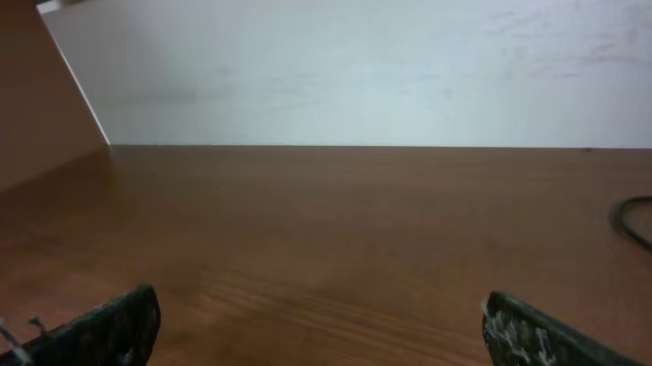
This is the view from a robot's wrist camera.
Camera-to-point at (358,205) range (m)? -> 0.478 m from the camera.
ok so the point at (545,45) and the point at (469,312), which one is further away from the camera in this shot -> The more distant is the point at (545,45).
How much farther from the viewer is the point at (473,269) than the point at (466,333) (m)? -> By about 0.061 m.
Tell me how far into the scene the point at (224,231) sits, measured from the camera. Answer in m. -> It's roughly 0.474 m from the lens.
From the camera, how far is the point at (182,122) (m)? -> Maybe 0.843 m.
